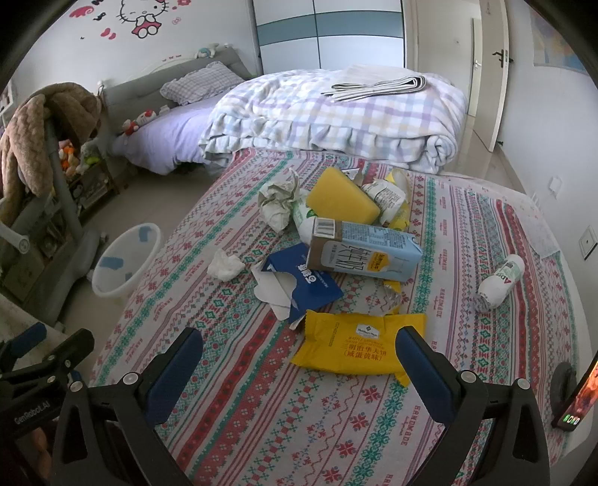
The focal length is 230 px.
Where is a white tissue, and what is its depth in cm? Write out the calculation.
Position in the image: (224, 265)
Endpoints: (219, 281), (233, 254)
Apparent size = √((233 - 219)² + (281 - 254)²) = 30 px
True size ≈ 3.8 cm
Distance = focal length · true size / apparent size = 230 · 3.8 / 30 = 29.1 cm
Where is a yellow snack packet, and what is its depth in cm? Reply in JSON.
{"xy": [359, 347], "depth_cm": 19.5}
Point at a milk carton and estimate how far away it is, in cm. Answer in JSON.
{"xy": [366, 254], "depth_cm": 22.6}
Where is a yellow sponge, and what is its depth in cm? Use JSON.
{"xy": [339, 198], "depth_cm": 26.1}
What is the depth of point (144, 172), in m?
1.433
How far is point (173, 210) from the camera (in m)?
0.975
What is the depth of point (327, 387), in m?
0.188
